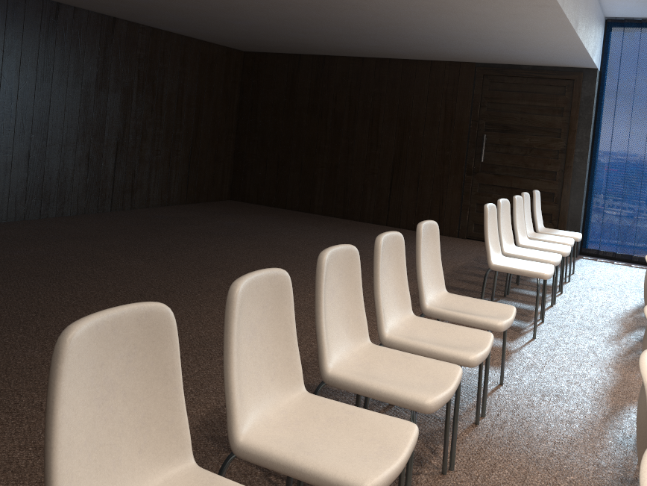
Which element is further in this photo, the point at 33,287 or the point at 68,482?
the point at 33,287

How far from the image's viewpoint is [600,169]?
8.44 m

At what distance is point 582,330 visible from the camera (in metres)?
5.17

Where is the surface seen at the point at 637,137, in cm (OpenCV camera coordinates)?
(404, -134, 819)

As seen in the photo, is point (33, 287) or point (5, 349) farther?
point (33, 287)

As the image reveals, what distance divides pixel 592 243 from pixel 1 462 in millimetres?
7684

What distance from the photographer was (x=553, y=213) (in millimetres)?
8588

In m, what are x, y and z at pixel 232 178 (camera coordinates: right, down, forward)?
(-1.49, -1.06, 10.78)

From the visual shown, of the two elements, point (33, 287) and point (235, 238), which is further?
point (235, 238)

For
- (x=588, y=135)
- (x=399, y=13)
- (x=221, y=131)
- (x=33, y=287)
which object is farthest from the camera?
(x=221, y=131)

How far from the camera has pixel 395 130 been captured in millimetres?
9403

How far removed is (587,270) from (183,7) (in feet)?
17.9

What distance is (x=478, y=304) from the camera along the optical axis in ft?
12.3

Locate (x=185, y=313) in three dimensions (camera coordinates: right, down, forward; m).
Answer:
(-0.95, 0.47, 4.62)

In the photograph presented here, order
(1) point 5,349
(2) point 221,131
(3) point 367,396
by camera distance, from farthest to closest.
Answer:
(2) point 221,131 > (1) point 5,349 > (3) point 367,396

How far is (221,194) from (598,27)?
612 centimetres

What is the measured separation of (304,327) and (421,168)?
522cm

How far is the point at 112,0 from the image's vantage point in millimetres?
6612

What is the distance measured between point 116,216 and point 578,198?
19.3 feet

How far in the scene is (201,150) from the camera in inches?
391

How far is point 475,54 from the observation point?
7.91m

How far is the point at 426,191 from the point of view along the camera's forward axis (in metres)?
9.30

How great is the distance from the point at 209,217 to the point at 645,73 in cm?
597
